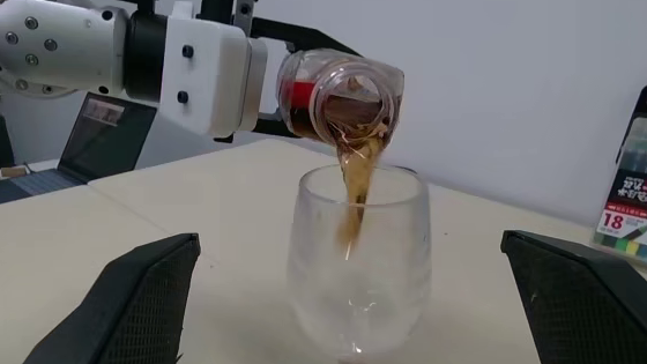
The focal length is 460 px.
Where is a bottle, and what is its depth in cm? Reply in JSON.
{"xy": [335, 98], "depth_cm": 21.4}
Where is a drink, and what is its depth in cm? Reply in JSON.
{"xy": [351, 176], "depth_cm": 21.5}
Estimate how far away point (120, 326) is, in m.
0.065
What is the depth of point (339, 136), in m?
0.220
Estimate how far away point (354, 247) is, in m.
0.198
